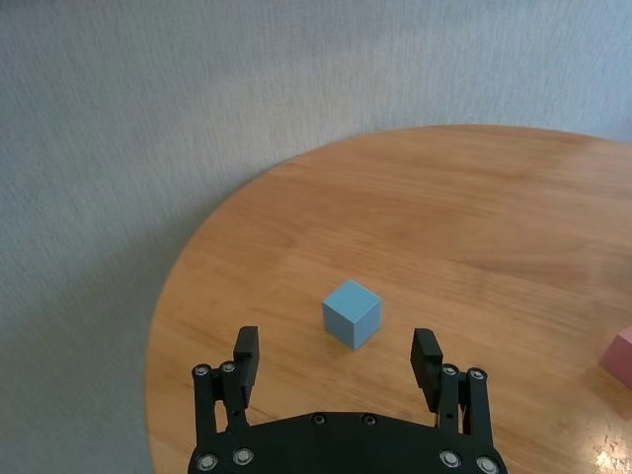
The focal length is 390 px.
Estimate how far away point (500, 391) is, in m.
0.240
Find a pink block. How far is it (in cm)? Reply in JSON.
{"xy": [617, 357], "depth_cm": 23.5}
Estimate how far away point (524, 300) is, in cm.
29.4
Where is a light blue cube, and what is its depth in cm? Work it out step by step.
Position in the image: (352, 310)
Edges: (332, 293), (372, 333)
Span in pixels = √((372 - 332)² + (333 - 293)²) = 57 px
Actual span ≈ 4.0 cm
Distance = focal length · actual span / span in pixels = 390 · 4.0 / 57 = 27.4 cm
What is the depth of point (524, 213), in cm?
37.8
